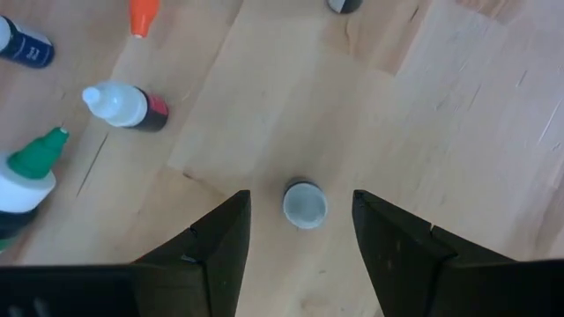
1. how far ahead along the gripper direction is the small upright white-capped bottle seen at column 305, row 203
0.8 cm
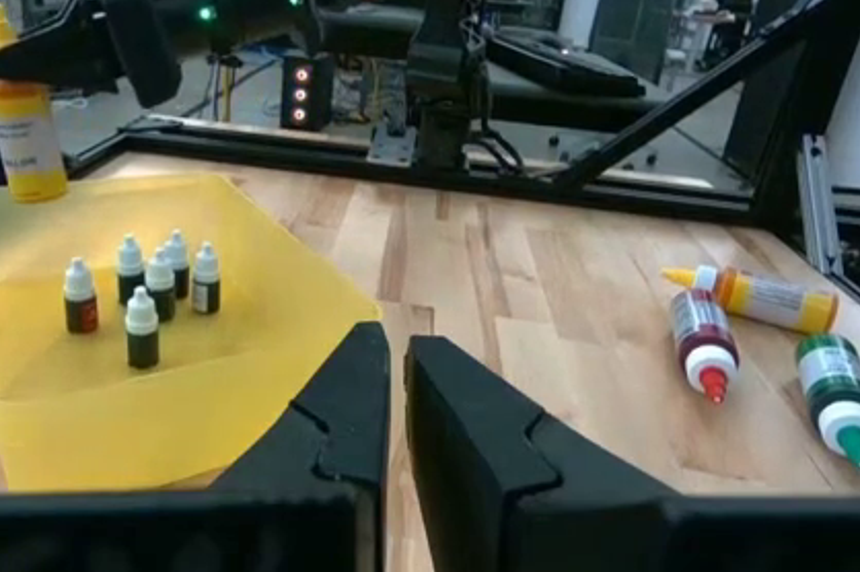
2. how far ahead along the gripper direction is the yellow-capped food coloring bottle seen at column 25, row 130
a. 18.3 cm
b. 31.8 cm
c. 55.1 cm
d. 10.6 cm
b
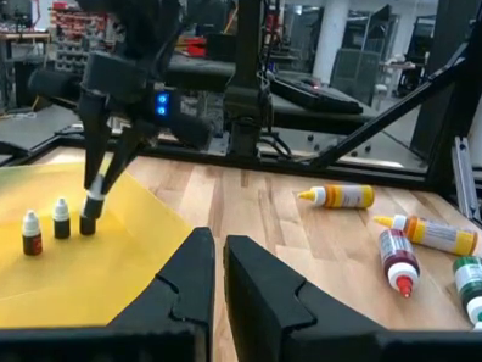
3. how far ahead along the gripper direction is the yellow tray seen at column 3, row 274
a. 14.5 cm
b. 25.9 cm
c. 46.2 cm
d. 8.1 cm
b
